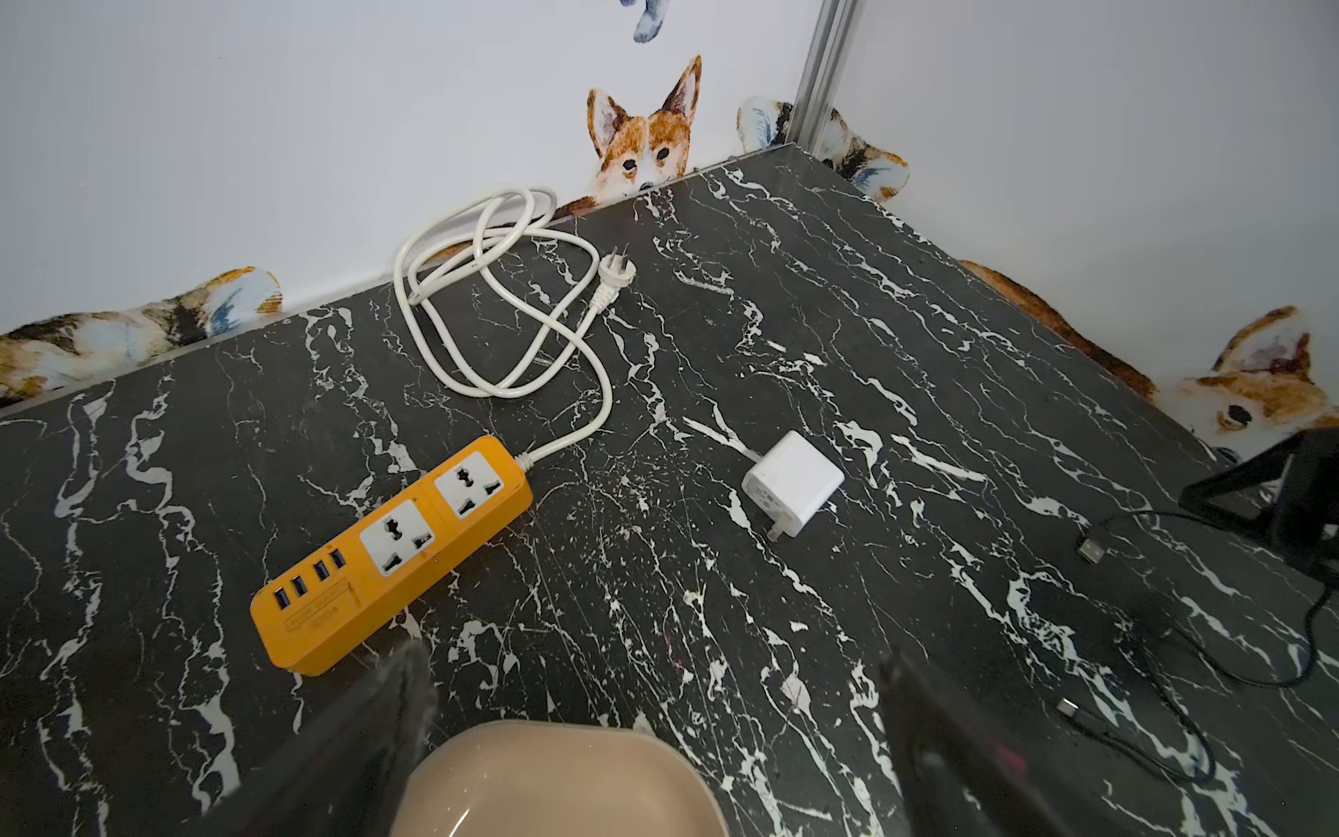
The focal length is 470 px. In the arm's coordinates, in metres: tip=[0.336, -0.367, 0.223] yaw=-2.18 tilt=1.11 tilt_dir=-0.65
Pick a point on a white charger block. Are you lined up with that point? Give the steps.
White charger block: at (793, 483)
Where the gripper would land, going straight down: (626, 730)
Error right in the image ≈ 0.111 m
Error up in the image ≈ 0.137 m
Image right, in the arm's axes = (cos(yaw), sin(yaw)) = (cos(-2.18), sin(-2.18)) = (-0.572, -0.820)
Image up, in the arm's axes = (-sin(yaw), cos(yaw)) = (0.820, -0.572)
Move = error right × image right + error up × image up = 0.111 × (-0.572, -0.820) + 0.137 × (0.820, -0.572) = (0.049, -0.169) m
Target = tip + move = (0.336, -0.367) + (0.049, -0.169) = (0.385, -0.536) m
Distance to move = √(0.049² + (-0.169)²) = 0.176 m
Lined up (within 0.02 m)? 0.176 ≥ 0.02, so no
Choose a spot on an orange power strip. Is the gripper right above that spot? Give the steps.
Orange power strip: at (390, 554)
Where the gripper would land, going straight down: (626, 730)
Error right in the image ≈ -0.141 m
Error up in the image ≈ 0.083 m
Image right, in the arm's axes = (cos(yaw), sin(yaw)) = (cos(-2.18), sin(-2.18)) = (-0.572, -0.820)
Image up, in the arm's axes = (-sin(yaw), cos(yaw)) = (0.820, -0.572)
Move = error right × image right + error up × image up = -0.141 × (-0.572, -0.820) + 0.083 × (0.820, -0.572) = (0.149, 0.068) m
Target = tip + move = (0.336, -0.367) + (0.149, 0.068) = (0.485, -0.299) m
Distance to move = √(0.149² + 0.068²) = 0.164 m
Lined up (within 0.02 m)? 0.164 ≥ 0.02, so no
